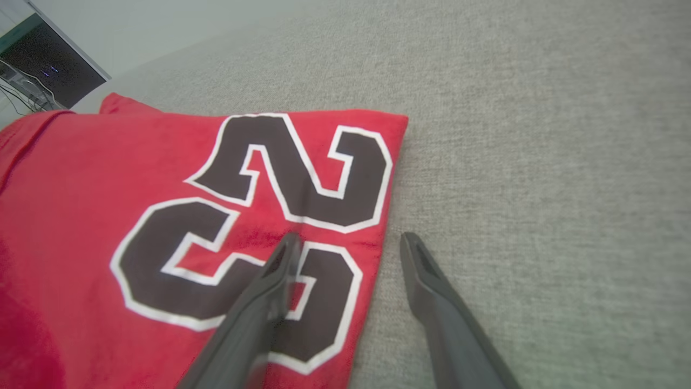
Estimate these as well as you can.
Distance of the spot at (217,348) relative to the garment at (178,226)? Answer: 2.1 in.
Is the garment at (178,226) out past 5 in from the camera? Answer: No.
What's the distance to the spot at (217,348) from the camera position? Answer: 2.4 in.
